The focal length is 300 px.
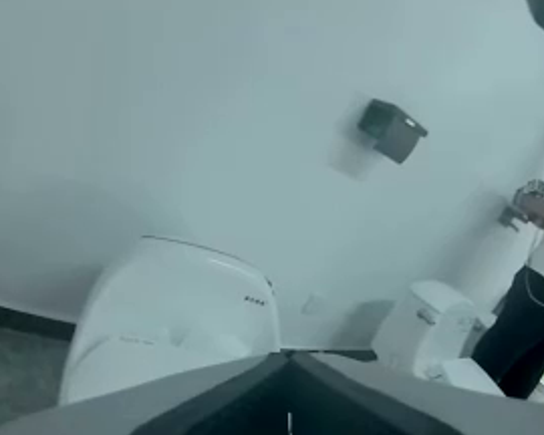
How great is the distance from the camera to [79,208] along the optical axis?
2.366 ft

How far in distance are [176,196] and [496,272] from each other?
6.493 feet

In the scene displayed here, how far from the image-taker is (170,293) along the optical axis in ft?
1.898

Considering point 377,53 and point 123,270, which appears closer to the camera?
point 123,270

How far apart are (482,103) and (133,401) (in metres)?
1.354

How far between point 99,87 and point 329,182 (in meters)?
0.686

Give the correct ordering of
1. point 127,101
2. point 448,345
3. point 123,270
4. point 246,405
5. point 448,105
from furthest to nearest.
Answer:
point 448,345 > point 448,105 > point 127,101 > point 123,270 > point 246,405

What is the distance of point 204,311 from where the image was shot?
61.2cm

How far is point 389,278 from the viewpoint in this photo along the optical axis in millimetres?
1278

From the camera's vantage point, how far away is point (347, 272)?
3.805ft

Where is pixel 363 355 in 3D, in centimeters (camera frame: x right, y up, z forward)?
(48.0, -73.4, 150.0)

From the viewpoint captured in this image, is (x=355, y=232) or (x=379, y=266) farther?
(x=379, y=266)

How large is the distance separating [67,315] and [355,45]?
1191mm

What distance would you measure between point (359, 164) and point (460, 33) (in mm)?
586

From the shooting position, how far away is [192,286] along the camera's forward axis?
59.4cm

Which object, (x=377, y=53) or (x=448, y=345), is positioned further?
(x=448, y=345)

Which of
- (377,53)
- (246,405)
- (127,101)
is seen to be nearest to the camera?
(246,405)

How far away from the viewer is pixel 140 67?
0.619 metres

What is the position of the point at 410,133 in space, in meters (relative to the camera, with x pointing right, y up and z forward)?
(0.406, 0.245, 0.826)

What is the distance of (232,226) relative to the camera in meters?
0.894

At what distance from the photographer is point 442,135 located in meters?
1.002

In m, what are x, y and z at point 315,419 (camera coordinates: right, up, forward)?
(0.013, -0.064, 0.086)

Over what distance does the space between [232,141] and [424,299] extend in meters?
0.877
